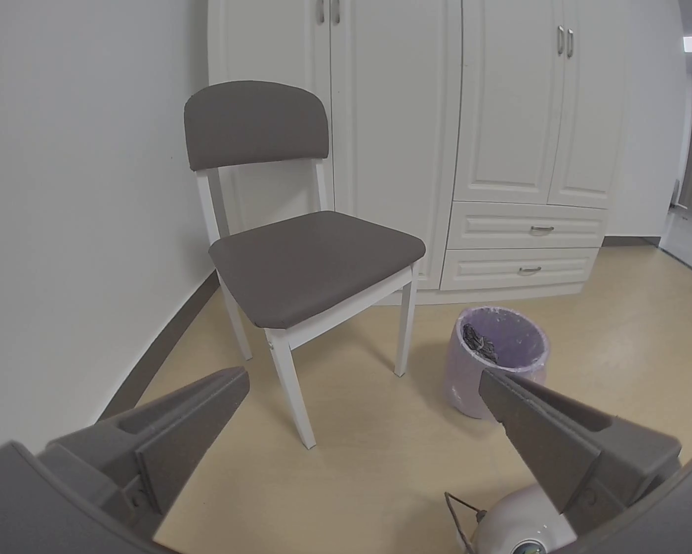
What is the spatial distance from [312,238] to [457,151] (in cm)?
54.7

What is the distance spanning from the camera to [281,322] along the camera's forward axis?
1.127 ft

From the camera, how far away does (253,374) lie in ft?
2.540

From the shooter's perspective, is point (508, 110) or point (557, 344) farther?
point (557, 344)

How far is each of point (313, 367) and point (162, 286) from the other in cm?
60.1

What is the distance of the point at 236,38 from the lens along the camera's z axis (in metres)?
0.546

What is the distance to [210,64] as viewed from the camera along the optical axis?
1.929 ft

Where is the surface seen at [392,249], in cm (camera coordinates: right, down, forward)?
(9.3, -5.4, 50.4)

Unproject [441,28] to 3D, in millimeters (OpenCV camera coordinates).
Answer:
(271, -718, 507)

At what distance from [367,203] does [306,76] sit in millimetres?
443

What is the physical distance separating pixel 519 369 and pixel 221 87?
901 millimetres

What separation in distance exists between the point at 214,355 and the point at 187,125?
713 mm

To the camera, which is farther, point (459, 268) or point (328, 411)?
point (459, 268)

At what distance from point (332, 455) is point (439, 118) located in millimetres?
968

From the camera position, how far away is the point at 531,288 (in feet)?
3.208

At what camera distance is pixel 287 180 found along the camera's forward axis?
78.0cm

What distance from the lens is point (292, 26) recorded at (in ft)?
1.738

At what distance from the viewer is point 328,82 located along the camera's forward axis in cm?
62.0

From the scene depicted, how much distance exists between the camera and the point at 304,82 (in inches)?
24.51

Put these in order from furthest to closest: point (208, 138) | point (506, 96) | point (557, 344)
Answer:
1. point (557, 344)
2. point (506, 96)
3. point (208, 138)

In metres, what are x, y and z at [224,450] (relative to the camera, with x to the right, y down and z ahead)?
(-0.306, 0.442, 0.555)

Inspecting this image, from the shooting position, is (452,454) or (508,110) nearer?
(452,454)

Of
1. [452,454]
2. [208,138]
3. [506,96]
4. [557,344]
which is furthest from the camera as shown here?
[557,344]
